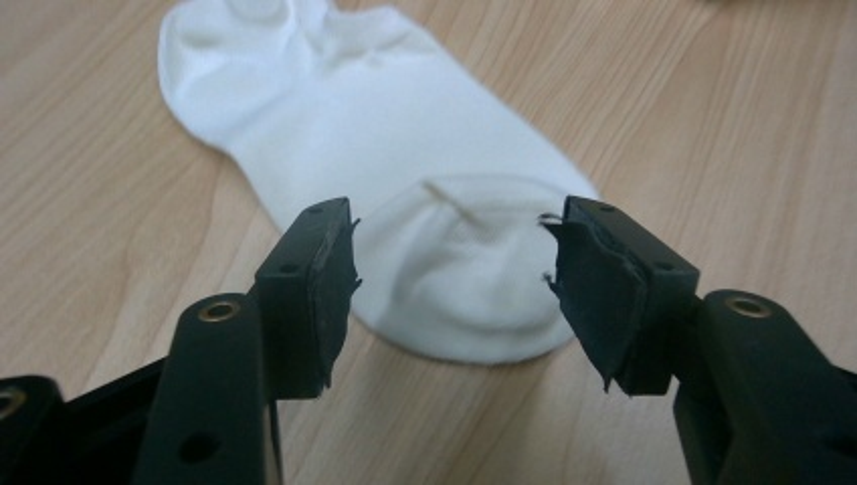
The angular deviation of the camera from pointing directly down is 26 degrees.
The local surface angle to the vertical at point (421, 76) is 87 degrees.
